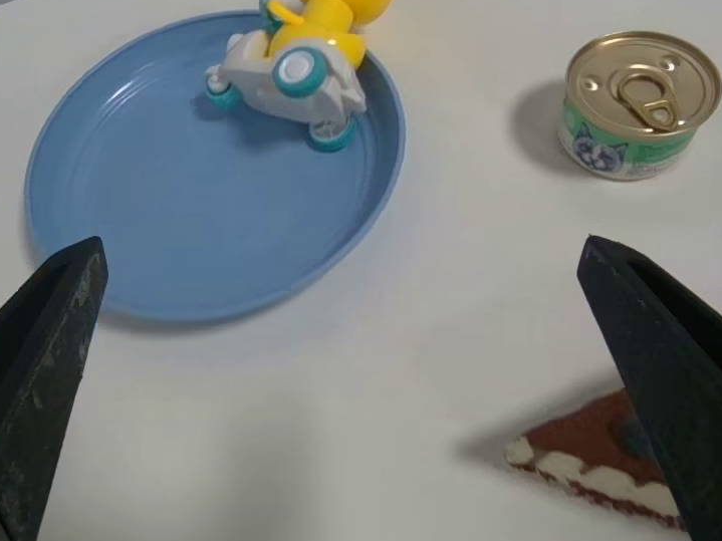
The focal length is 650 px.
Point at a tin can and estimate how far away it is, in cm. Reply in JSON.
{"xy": [646, 87], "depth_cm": 29.3}
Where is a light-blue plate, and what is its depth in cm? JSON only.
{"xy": [226, 210], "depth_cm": 33.7}
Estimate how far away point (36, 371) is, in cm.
8.6
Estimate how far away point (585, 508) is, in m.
0.242
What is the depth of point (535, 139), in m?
0.329
